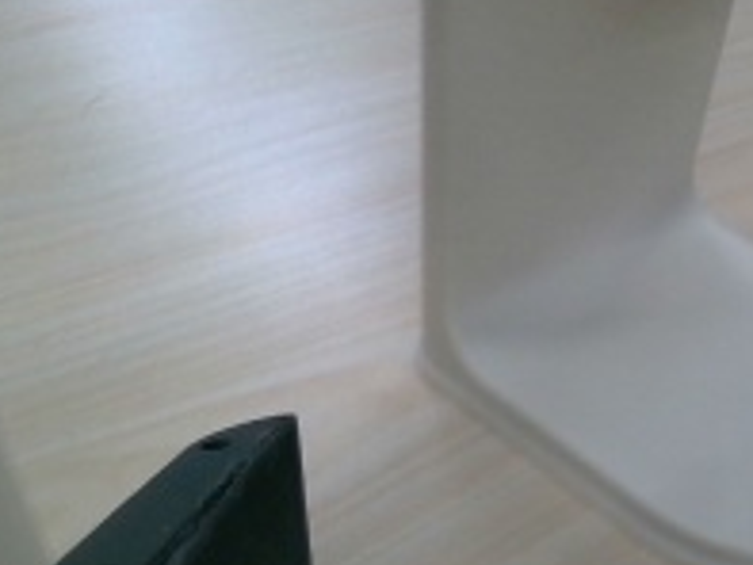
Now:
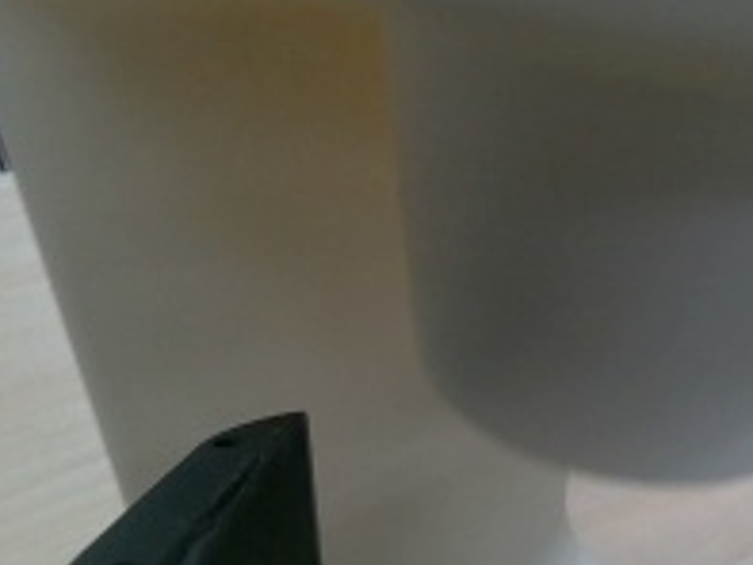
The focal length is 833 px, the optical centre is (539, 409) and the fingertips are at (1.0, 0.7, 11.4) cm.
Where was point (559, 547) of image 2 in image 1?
[687, 207]
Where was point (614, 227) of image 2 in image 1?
out of view
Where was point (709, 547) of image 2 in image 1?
out of view
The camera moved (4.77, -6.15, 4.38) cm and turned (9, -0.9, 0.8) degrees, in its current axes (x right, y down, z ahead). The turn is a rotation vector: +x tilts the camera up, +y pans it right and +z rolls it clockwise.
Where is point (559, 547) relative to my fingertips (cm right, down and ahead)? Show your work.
Match in image 1: (687, 207)
Lens distortion: small
Without the rotation = (687, 207) rotated by (-9, 0.9, -0.8) degrees = (695, 339)
Disparity in y = 339 - 547 = -208 px
Pixels from centre = 339 - 409 = -70 px
Depth = (focal length * move down - pixels from centre * move ahead) / disparity = (833 * (-6.15) - (-70) * 4.38) / (-208) = (-5122.95 - (-306.6)) / (-208) = -4816.35 / (-208) = 23.2 cm
Right of the camera = (x - centre x) * depth / focal length = (559 - 539) * 23.2 / 833 = 0.6 cm
Down from the camera = (y - centre y) * depth / focal length = (547 - 409) * 23.2 / 833 = 3.8 cm
Offset = (right, down, depth) - fingertips = (0.6, 3.8, 23.2) - (1.0, 0.7, 11.4) = (-0.4, 3.1, 11.8) cm
Would closing now pinch that exact spot? no
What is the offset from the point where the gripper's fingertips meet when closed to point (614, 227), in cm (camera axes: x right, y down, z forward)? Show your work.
Match in image 1: out of view, so can't triangulate
Depth by eye: about 8.4 cm
Right of the camera = (x - centre x) * depth / focal length = (614 - 539) * 8.4 / 833 = 0.8 cm
Down from the camera = (y - centre y) * depth / focal length = (227 - 409) * 8.4 / 833 = -1.8 cm
Offset = (right, down, depth) - fingertips = (0.8, -1.8, 8.4) - (1.0, 0.7, 11.4) = (-0.2, -2.5, -3.0) cm
Would closing now pinch that exact spot? no
